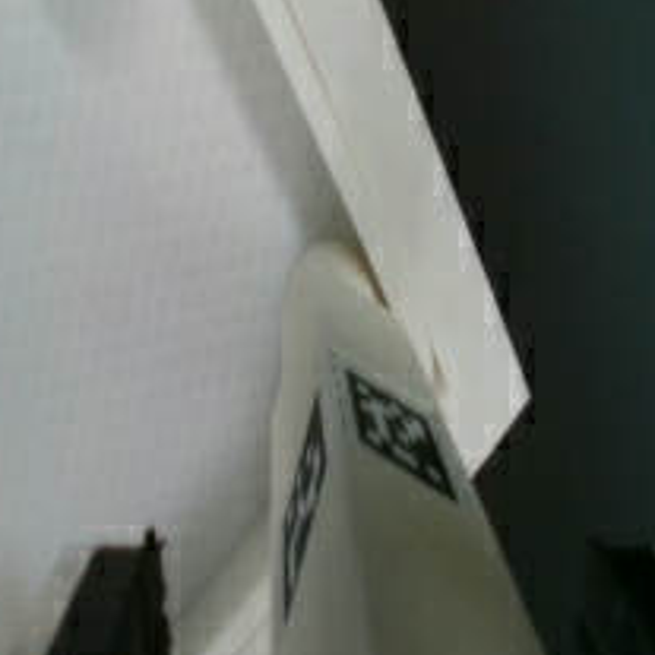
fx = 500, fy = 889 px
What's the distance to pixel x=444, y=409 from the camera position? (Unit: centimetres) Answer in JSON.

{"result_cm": 16}

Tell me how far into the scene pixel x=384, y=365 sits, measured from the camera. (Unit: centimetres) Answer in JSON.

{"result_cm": 12}

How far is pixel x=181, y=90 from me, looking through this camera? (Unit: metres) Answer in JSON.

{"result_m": 0.16}

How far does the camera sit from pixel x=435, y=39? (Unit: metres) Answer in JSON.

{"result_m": 0.17}

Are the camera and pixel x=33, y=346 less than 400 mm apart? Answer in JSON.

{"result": true}

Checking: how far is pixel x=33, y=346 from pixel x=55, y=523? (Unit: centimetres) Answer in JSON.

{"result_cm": 4}

